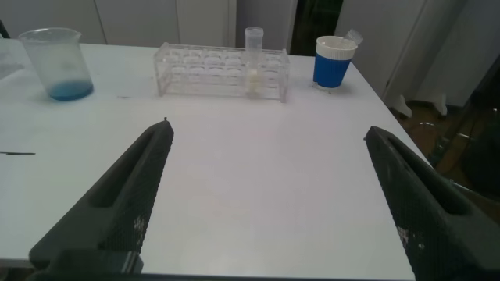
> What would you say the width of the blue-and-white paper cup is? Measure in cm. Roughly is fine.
7
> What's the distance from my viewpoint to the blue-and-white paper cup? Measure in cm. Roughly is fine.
50
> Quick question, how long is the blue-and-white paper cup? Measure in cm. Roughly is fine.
10
